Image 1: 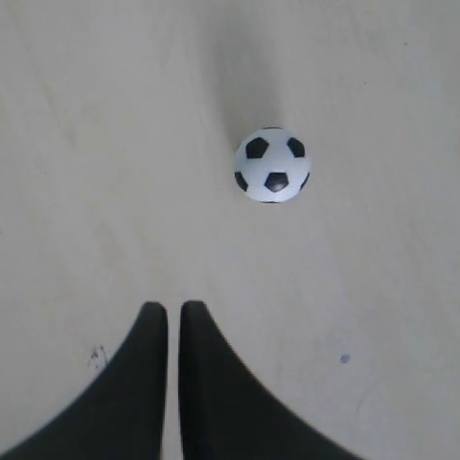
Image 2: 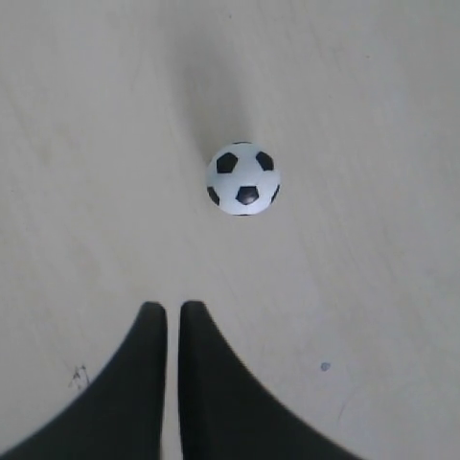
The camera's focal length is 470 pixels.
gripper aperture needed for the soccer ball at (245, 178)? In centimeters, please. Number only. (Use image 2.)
3.4
